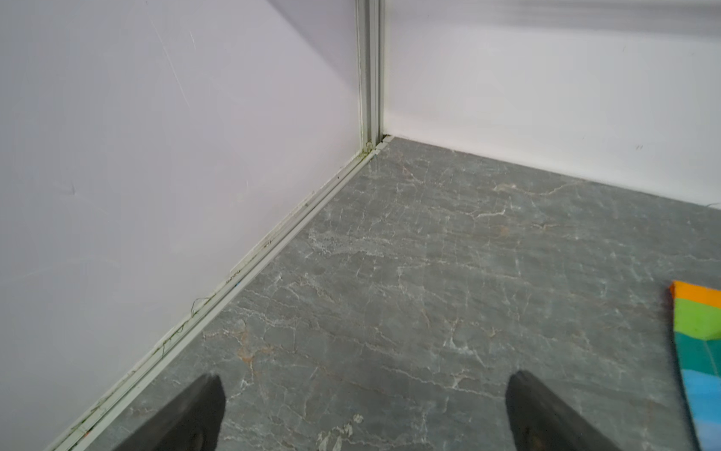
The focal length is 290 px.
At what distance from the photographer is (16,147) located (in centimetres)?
18.8

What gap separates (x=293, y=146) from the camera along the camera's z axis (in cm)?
40.9

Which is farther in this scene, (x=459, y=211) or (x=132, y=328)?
(x=459, y=211)

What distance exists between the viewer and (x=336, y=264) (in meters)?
0.32

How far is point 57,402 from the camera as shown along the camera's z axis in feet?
0.75

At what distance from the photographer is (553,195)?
15.35 inches

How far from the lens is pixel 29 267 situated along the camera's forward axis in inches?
8.07

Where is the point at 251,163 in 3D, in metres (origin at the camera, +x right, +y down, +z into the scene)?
(-0.135, -0.072, 0.356)

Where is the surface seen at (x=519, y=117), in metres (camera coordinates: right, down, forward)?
(0.247, -0.157, 0.449)

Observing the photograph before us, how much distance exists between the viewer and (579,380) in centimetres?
22.6

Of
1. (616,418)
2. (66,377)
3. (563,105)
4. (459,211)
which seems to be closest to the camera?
(616,418)

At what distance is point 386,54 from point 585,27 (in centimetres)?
27.8

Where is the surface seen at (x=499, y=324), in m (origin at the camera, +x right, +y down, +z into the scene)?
(0.126, 0.083, 0.262)

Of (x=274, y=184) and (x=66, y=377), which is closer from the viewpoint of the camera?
(x=66, y=377)

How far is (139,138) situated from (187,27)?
0.346ft

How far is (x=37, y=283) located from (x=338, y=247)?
25.0 centimetres

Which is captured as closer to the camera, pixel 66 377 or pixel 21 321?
pixel 21 321

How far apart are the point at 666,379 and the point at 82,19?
19.64 inches

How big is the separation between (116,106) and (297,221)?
8.19 inches

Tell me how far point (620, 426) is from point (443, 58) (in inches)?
18.12

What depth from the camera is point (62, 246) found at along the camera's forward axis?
0.22 m

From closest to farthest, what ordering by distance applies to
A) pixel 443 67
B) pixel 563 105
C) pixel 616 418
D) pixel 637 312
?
1. pixel 616 418
2. pixel 637 312
3. pixel 563 105
4. pixel 443 67

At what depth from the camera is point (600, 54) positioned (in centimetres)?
36.6
